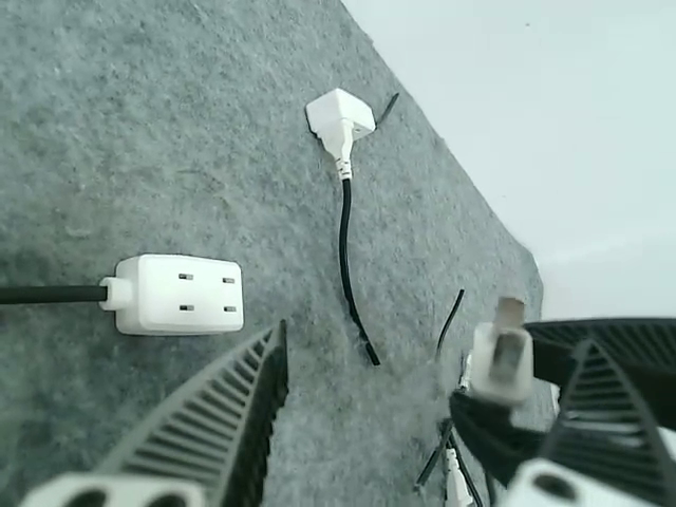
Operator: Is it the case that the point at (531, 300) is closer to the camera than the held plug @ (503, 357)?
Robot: No.
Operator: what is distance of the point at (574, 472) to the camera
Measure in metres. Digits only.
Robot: 0.073
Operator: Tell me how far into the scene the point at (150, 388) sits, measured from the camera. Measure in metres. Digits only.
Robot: 0.180
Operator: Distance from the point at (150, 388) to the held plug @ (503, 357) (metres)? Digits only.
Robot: 0.129
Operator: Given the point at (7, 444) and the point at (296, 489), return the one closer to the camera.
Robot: point at (7, 444)
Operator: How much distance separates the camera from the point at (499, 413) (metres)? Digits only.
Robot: 0.118
